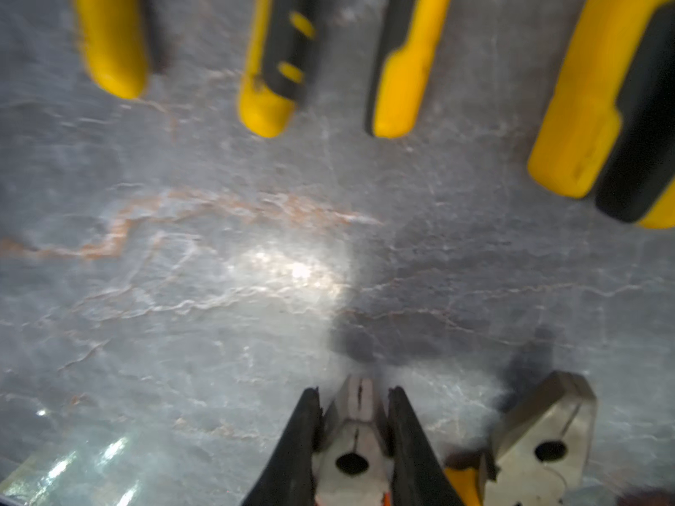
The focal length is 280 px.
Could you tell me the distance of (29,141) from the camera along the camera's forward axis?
0.344 ft

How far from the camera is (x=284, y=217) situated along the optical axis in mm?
93

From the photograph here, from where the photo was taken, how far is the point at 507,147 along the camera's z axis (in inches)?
2.80

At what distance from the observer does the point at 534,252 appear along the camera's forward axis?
0.260 feet

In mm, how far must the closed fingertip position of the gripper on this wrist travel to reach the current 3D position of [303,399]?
18

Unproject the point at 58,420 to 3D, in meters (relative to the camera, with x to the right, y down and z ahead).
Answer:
(-0.167, 0.093, 0.179)

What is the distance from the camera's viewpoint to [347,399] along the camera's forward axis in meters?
0.083

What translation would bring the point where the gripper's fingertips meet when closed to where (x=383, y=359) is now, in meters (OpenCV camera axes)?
(0.013, -0.012, 0.010)

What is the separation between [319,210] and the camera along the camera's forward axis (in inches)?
3.52

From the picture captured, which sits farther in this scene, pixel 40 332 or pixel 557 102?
pixel 40 332

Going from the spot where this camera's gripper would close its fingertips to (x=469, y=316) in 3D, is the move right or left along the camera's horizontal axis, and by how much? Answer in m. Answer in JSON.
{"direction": "right", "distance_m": 0.039}

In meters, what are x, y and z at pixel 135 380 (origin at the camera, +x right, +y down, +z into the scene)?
(-0.099, 0.058, 0.146)

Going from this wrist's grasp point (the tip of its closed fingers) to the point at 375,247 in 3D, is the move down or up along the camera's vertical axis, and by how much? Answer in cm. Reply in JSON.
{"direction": "up", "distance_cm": 5.0}

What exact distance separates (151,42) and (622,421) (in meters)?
0.186

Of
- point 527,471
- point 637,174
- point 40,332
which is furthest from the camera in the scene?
point 40,332

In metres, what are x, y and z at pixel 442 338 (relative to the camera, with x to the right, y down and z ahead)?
(0.036, 0.027, 0.097)

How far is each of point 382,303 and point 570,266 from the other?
5.6 centimetres

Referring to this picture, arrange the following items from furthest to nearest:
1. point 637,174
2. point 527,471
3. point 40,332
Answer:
point 40,332 → point 527,471 → point 637,174

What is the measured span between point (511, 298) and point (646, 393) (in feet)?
0.176

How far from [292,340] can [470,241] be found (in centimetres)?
7.3

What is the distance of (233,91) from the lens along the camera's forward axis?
0.268 ft

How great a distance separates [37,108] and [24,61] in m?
0.013

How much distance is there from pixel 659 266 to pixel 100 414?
251 millimetres

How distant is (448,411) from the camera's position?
10.9cm

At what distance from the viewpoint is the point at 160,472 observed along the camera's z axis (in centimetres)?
17.6

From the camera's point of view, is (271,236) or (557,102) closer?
(557,102)
